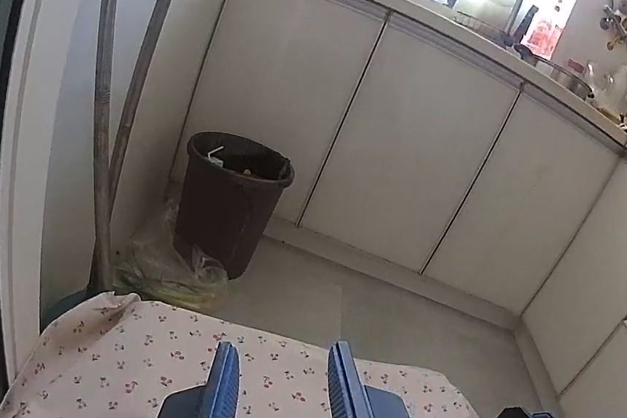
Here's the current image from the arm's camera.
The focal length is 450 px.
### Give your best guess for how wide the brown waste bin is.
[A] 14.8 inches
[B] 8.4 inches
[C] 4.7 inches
[B] 8.4 inches

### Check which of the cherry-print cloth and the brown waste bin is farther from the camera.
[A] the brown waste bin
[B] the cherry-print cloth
[A] the brown waste bin

